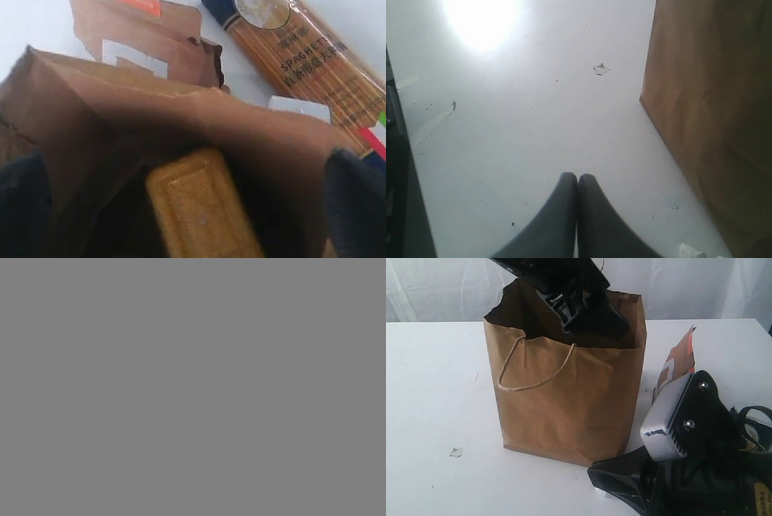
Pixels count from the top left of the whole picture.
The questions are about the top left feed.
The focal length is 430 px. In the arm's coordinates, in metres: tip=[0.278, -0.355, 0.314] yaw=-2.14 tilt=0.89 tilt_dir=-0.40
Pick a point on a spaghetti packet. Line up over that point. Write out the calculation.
Spaghetti packet: pixel (321, 63)
Spot straight below the gripper: (235, 246)
Offset right in the picture ~ 0.082 m
Offset up in the picture ~ 0.180 m
Picture right, in the arm's axes = (cos(yaw), sin(yaw)) = (cos(-2.14), sin(-2.14)) = (-0.539, -0.842)
Picture up, in the arm's axes = (-sin(yaw), cos(yaw)) = (0.842, -0.539)
Move = offset right * picture right + offset up * picture up = 0.082 * (-0.539, -0.842) + 0.180 * (0.842, -0.539) = (0.107, -0.166) m
New position = tip + move = (0.278, -0.355) + (0.107, -0.166) = (0.385, -0.521) m
Length of the move = sqrt(0.107**2 + (-0.166)**2) = 0.197 m
Lined up before the move (within 0.02 m)? 0.197 >= 0.02, so no
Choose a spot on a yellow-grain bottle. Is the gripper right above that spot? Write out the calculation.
Yellow-grain bottle: pixel (204, 220)
Spot straight below the gripper: (235, 246)
Offset right in the picture ~ -0.018 m
Offset up in the picture ~ 0.015 m
Picture right, in the arm's axes = (cos(yaw), sin(yaw)) = (cos(-2.14), sin(-2.14)) = (-0.539, -0.842)
Picture up, in the arm's axes = (-sin(yaw), cos(yaw)) = (0.842, -0.539)
Move = offset right * picture right + offset up * picture up = -0.018 * (-0.539, -0.842) + 0.015 * (0.842, -0.539) = (0.022, 0.007) m
New position = tip + move = (0.278, -0.355) + (0.022, 0.007) = (0.300, -0.348) m
Length of the move = sqrt(0.022**2 + 0.007**2) = 0.023 m
Lined up (within 0.02 m)? 0.023 >= 0.02, so no
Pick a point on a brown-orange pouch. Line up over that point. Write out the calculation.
Brown-orange pouch: pixel (140, 37)
Spot straight below the gripper: (235, 246)
Offset right in the picture ~ -0.070 m
Offset up in the picture ~ 0.159 m
Picture right, in the arm's axes = (cos(yaw), sin(yaw)) = (cos(-2.14), sin(-2.14)) = (-0.539, -0.842)
Picture up, in the arm's axes = (-sin(yaw), cos(yaw)) = (0.842, -0.539)
Move = offset right * picture right + offset up * picture up = -0.070 * (-0.539, -0.842) + 0.159 * (0.842, -0.539) = (0.172, -0.027) m
New position = tip + move = (0.278, -0.355) + (0.172, -0.027) = (0.450, -0.382) m
Length of the move = sqrt(0.172**2 + (-0.027)**2) = 0.174 m
Lined up before the move (within 0.02 m)? 0.174 >= 0.02, so no
